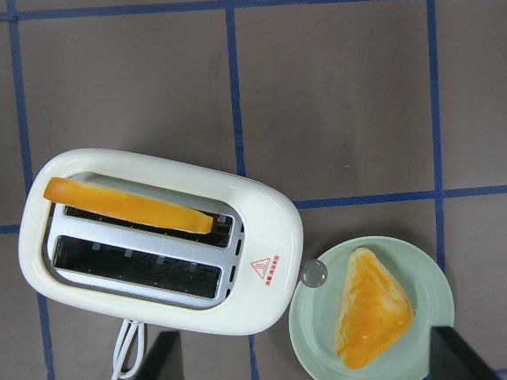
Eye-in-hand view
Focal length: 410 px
To fit around the toaster, the fingers should spread 5.2 inches.
Lengthwise, the toaster comes in at around 8.7 inches.
